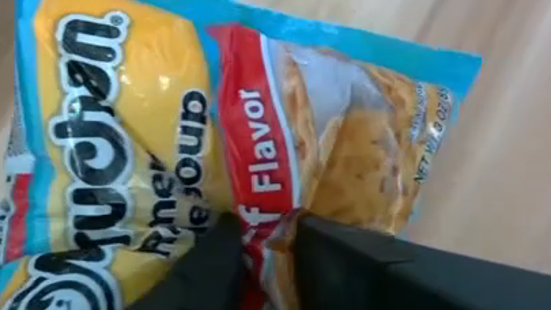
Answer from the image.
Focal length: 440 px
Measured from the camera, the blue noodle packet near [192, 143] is 8.8 centimetres away.
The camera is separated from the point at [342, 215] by 9.2 centimetres.
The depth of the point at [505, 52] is 12.0 centimetres.
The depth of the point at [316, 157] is 9.0 centimetres.
